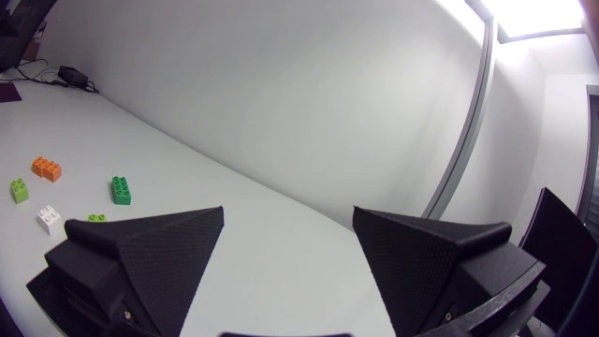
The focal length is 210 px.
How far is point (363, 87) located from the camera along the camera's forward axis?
74.6 cm

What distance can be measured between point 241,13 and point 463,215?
1.417m

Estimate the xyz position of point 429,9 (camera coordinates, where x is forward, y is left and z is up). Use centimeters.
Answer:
(66.8, -65.6, 70.5)

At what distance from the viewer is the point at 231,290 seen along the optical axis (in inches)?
10.22

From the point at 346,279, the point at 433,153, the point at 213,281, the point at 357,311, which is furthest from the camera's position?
the point at 433,153

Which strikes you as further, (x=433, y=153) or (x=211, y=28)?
(x=433, y=153)

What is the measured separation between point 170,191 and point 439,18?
126.7 cm

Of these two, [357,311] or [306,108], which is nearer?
[357,311]

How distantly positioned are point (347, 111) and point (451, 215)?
763mm

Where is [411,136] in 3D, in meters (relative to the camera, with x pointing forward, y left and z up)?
(0.785, -0.498, 0.090)

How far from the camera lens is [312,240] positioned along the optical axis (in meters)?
0.549

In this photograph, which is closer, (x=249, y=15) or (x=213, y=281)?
(x=213, y=281)

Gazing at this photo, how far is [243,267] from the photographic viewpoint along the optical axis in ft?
1.070

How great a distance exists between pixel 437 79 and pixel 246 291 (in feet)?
3.334

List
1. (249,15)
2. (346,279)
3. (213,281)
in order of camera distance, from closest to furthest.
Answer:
1. (213,281)
2. (346,279)
3. (249,15)

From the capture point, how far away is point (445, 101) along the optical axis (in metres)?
0.755

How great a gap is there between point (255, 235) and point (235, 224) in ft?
0.165

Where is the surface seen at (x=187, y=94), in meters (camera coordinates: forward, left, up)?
(0.737, 0.405, 0.249)

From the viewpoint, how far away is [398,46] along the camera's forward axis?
0.712 metres

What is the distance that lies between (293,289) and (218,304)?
5.75 inches

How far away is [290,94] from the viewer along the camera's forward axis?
2.456 feet

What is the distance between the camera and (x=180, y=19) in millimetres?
669

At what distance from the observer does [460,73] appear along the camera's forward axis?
72.7cm
